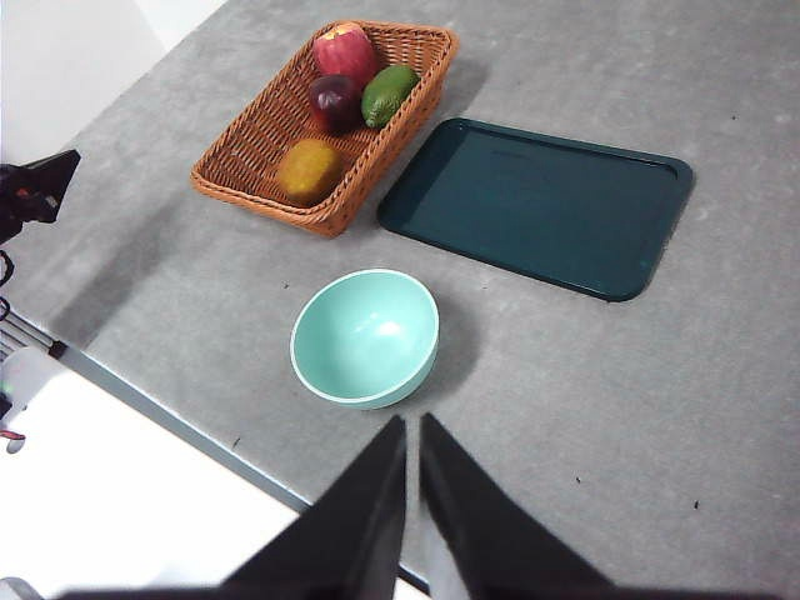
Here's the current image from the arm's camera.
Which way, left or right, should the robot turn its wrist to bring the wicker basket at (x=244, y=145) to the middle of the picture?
Left

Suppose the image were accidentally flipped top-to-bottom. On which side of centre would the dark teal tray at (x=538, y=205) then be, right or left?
Right

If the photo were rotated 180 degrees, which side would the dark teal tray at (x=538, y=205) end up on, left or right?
Left

